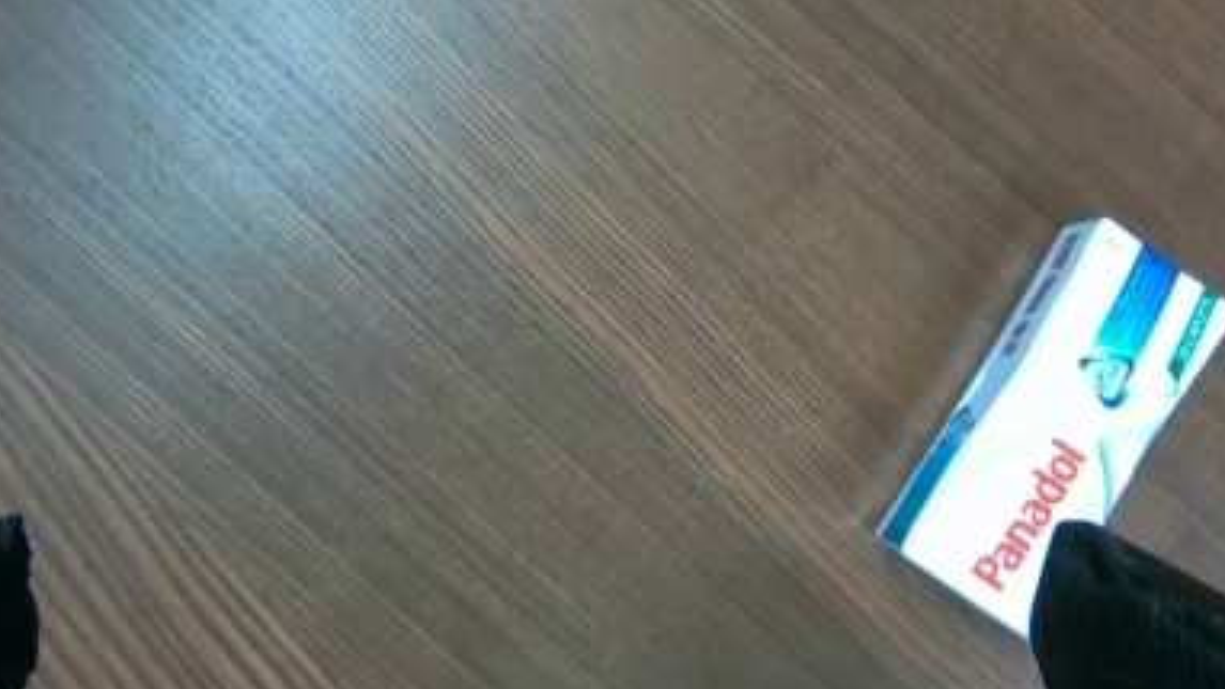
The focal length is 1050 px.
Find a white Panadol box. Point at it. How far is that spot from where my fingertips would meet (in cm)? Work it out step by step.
Where the fingertips would meet: at (528, 574), depth ~ 9.5 cm
White Panadol box: at (1111, 331), depth ~ 30.9 cm
Ahead = object depth - fingertip depth = 30.9 - 9.5 = 21.4 cm
Right of the fingertips ~ 17.2 cm
Down from the fingertips ~ 0.4 cm
Distance = sqrt(ahead**2 + right**2 + down**2) = sqrt(21.4**2 + 17.2**2 + 0.4**2) = 27.5 cm
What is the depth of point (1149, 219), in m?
0.34
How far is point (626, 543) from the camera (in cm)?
31.6
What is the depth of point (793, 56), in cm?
34.3
